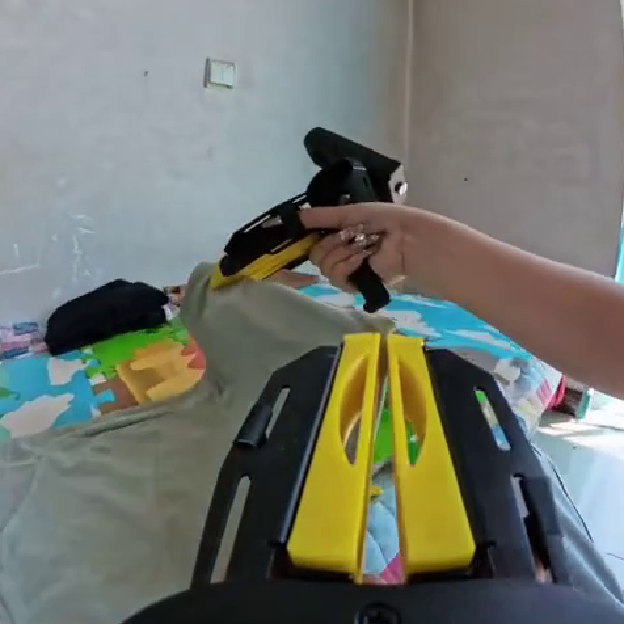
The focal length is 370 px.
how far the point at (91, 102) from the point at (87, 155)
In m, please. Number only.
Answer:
0.180
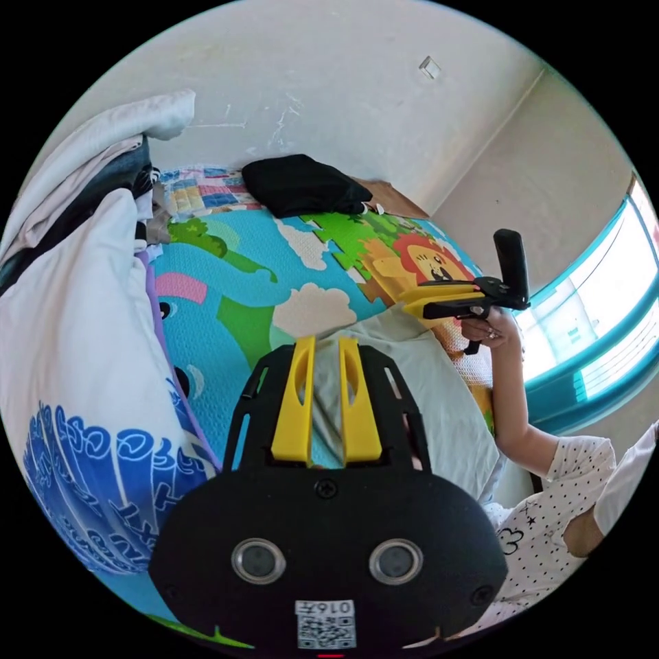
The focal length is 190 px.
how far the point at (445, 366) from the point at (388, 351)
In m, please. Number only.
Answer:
0.140
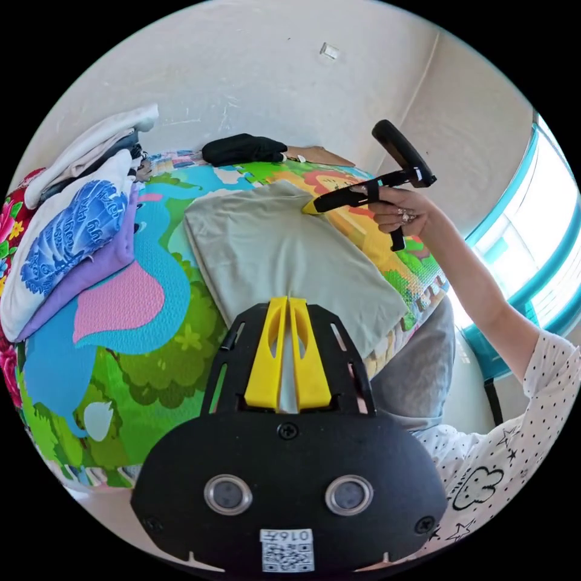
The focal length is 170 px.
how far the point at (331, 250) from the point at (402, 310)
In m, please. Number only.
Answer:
0.173
